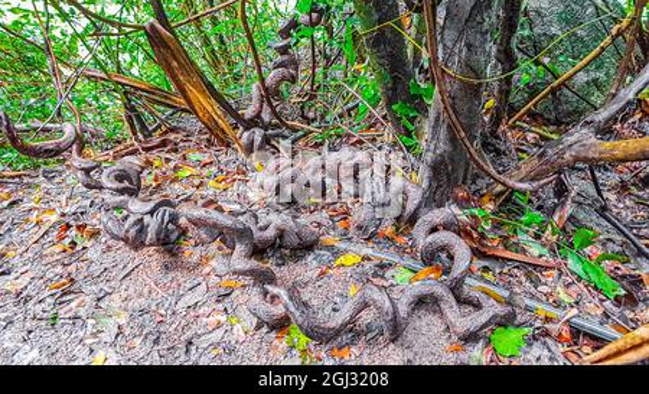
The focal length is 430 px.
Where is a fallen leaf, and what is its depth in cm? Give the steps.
Position in the image: (509, 341)
Edge pixels: (492, 344), (530, 331)
Size in pixels = sqrt((530 - 492)^2 + (344 - 331)^2) = 40 px
Physical size ≈ 12.8 cm
Depth = focal length * physical size / size in pixels = 430 * 12.8 / 40 = 137.6 cm
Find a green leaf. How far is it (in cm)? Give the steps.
Position in the image: (593, 273)
Edge pixels: (561, 250), (622, 295)
Size in pixels = sqrt((622 - 561)^2 + (295 - 250)^2) = 76 px
Physical size ≈ 27.7 cm
Depth = focal length * physical size / size in pixels = 430 * 27.7 / 76 = 156.7 cm
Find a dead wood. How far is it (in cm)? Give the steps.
Position in the image: (191, 84)
Edge pixels: (149, 22), (240, 150)
Size in pixels = sqrt((240 - 149)^2 + (150 - 22)^2) = 157 px
Physical size ≈ 80.9 cm
Depth = focal length * physical size / size in pixels = 430 * 80.9 / 157 = 221.6 cm
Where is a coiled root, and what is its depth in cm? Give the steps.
Position in the image: (407, 299)
Edge pixels: (271, 322), (508, 308)
Size in pixels = sqrt((508 - 271)^2 + (322 - 308)^2) = 237 px
Physical size ≈ 77.4 cm
Depth = focal length * physical size / size in pixels = 430 * 77.4 / 237 = 140.4 cm
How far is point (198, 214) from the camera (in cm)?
161.5
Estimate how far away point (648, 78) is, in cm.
153.1
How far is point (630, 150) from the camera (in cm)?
137.0
